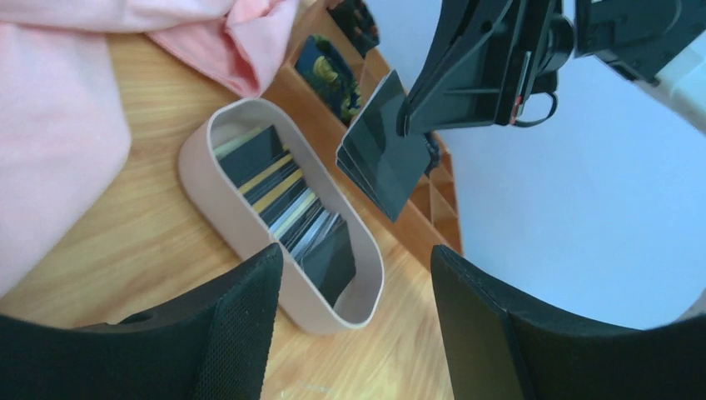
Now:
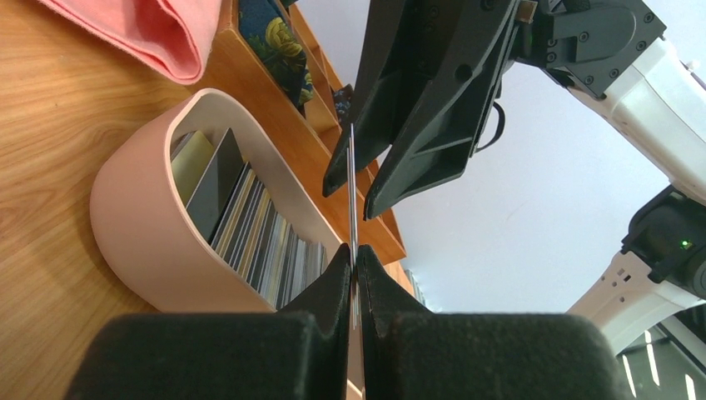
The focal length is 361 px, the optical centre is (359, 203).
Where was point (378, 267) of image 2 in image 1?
on the gripper
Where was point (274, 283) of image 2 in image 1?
[284, 227]
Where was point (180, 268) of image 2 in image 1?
[209, 184]
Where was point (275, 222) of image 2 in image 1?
[302, 192]
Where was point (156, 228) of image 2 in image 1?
[199, 160]
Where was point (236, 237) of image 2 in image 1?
[260, 187]
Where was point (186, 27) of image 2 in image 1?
[254, 66]
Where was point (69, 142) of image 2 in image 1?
[180, 125]
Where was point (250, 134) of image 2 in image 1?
[288, 130]
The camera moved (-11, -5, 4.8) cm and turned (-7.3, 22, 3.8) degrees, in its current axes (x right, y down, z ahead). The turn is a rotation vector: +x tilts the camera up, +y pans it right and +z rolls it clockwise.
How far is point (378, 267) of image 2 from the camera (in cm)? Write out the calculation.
Same point in image 1: it moves with the camera, so can't triangulate
Depth ≈ 11.2 cm
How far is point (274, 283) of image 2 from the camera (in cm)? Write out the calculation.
Same point in image 1: (284, 227)
Lens distortion: small
Without the rotation = (284, 227) rotated by (7.3, -22, -3.8) degrees = (119, 192)
Shift in x = 119 − 274 = -155 px
Pixels from centre = 119 − 359 = -240 px
Depth = (focal length × move right − pixels from centre × move ahead) / shift = (361 × (-11) − (-240) × 4.8) / (-155) = (-3971 − (-1152)) / (-155) = -2819 / (-155) = 18.2 cm
